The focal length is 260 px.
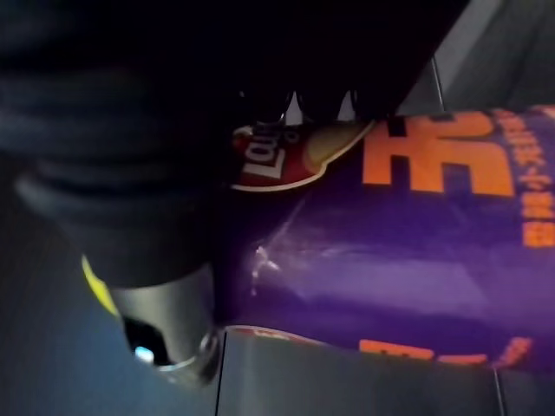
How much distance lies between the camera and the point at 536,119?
7.6cm

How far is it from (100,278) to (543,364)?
117 millimetres

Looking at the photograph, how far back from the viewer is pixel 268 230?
0.073 meters

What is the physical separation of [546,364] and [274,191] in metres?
0.087

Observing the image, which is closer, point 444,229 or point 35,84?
point 35,84

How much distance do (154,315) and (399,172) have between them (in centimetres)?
7.5

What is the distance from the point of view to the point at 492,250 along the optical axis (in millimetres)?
63

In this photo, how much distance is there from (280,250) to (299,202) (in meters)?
0.015

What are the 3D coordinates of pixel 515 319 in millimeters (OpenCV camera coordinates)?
(60, 25, 63)

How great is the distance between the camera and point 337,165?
7.8cm

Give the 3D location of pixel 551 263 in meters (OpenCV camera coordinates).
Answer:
(0.065, 0.010, 0.059)

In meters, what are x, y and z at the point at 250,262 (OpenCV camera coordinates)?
(-0.006, 0.012, 0.073)

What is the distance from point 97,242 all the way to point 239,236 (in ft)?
0.111

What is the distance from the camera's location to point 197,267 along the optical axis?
0.065 meters

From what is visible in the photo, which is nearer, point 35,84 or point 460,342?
point 35,84

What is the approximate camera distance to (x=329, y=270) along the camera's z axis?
70 millimetres

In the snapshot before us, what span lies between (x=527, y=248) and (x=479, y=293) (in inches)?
0.59

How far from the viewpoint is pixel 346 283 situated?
69 millimetres

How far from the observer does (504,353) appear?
0.224 feet

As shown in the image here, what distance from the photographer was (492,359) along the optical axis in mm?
70
